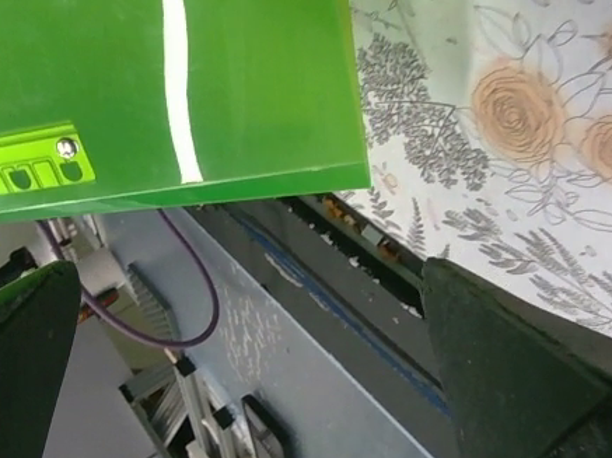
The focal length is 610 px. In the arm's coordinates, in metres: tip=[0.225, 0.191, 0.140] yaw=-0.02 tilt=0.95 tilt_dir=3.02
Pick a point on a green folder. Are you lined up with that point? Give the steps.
Green folder: at (48, 16)
Where the gripper would land if lowered straight down: (577, 75)
Gap right in the picture: about -0.101 m
Gap up in the picture: about 0.024 m
Picture right, in the arm's axes = (cos(yaw), sin(yaw)) = (cos(-0.02), sin(-0.02)) = (1.000, -0.020)
Picture up, in the arm's axes = (-sin(yaw), cos(yaw)) = (0.020, 1.000)
Move = gap right * picture right + gap up * picture up = -0.101 * (1.000, -0.020) + 0.024 * (0.020, 1.000) = (-0.101, 0.026) m
New position = tip + move = (0.225, 0.191) + (-0.101, 0.026) = (0.124, 0.217) m
Distance to move = sqrt((-0.101)^2 + 0.026^2) = 0.104 m
Lined up (within 0.02 m)? 0.104 >= 0.02, so no
